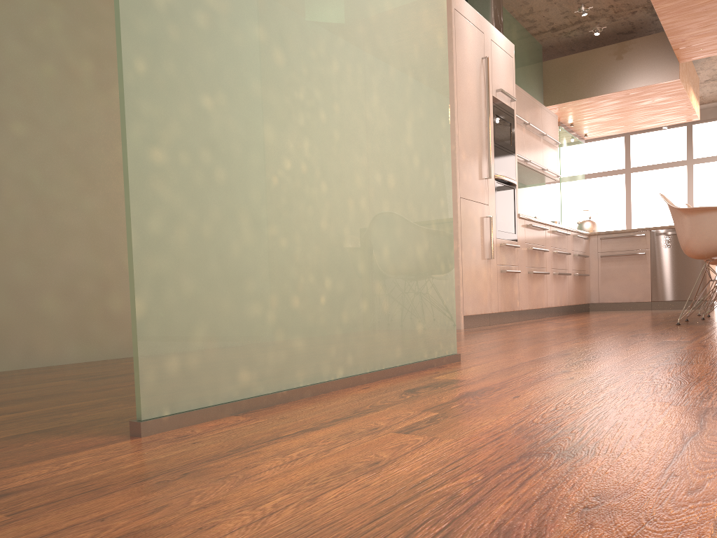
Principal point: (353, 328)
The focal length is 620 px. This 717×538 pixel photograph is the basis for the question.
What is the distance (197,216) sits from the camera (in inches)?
47.6

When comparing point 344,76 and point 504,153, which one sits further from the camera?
point 504,153

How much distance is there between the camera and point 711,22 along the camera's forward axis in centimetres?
601

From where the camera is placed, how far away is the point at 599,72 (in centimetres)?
755

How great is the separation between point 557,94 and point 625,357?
6737 millimetres

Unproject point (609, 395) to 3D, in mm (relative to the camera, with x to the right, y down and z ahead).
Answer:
(558, 145, 1350)

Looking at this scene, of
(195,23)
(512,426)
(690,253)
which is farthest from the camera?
(690,253)

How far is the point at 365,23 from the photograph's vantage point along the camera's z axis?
67.1 inches

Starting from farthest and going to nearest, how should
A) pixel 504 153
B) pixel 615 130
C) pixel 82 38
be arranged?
pixel 615 130 → pixel 504 153 → pixel 82 38

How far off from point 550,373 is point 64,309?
2.01 meters

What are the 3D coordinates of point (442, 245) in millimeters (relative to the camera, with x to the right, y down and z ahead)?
(301, -282, 2089)

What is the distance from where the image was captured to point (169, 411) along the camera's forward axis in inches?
45.3

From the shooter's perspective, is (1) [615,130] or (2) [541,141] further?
(1) [615,130]

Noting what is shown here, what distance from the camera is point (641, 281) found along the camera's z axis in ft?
22.2

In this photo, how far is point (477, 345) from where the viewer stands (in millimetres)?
2826

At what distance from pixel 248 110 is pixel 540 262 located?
4715 mm

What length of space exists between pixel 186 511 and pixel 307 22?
1247mm

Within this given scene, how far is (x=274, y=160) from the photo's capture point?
1396 millimetres

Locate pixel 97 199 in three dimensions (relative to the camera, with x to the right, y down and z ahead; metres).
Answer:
(-1.15, -0.58, 2.77)

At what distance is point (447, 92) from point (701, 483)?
1724 millimetres

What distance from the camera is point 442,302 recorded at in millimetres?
2082

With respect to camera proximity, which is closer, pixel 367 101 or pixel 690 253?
pixel 367 101

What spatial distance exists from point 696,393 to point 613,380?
10.1 inches
